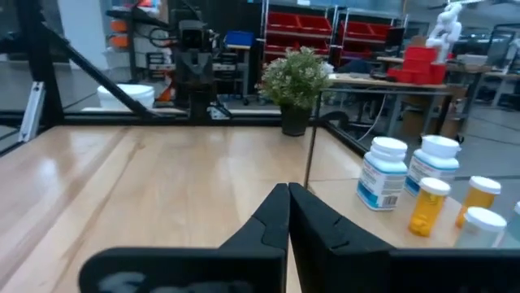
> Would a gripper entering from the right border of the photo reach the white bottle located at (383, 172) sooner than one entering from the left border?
yes
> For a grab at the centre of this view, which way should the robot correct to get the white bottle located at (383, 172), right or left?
right
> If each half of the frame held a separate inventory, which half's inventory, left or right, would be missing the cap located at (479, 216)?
left
